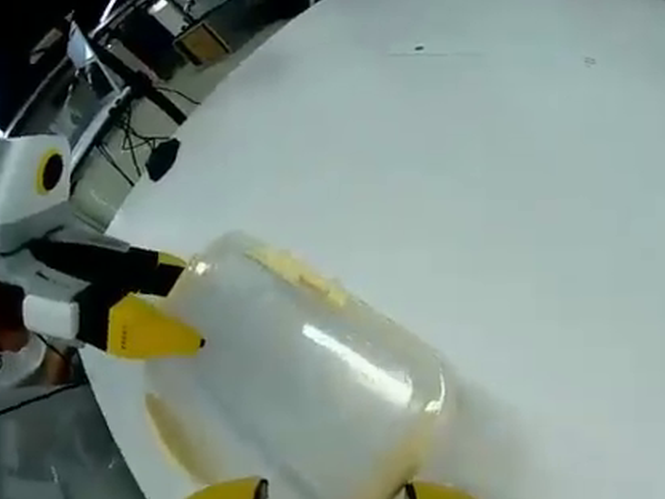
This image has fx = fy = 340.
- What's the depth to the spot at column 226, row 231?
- 0.343 meters.
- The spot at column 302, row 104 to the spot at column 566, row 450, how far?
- 0.443 meters.
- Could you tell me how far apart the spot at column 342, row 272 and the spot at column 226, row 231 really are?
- 0.159 meters.
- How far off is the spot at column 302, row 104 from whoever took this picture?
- 0.415 meters.
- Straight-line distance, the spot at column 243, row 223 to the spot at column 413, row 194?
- 0.172 meters.
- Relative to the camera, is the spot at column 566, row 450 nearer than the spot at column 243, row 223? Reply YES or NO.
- YES.
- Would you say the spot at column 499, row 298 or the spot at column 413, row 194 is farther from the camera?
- The spot at column 413, row 194.
